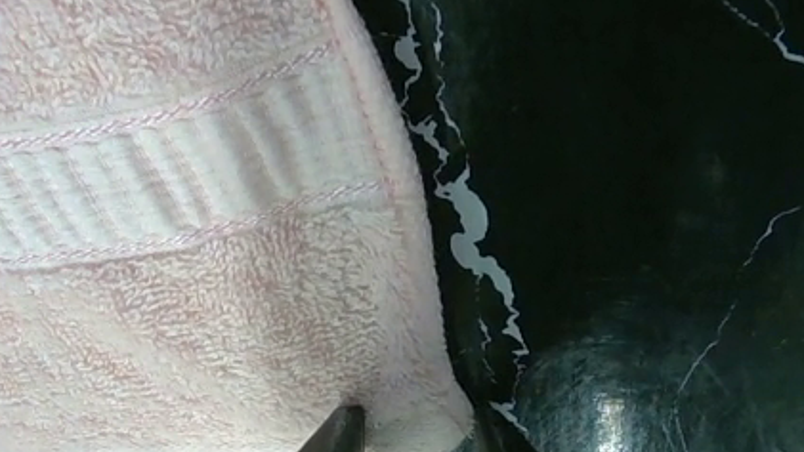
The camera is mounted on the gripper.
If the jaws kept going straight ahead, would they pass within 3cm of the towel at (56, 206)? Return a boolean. false
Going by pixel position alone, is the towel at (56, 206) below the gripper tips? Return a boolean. false
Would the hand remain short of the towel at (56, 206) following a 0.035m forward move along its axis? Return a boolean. false
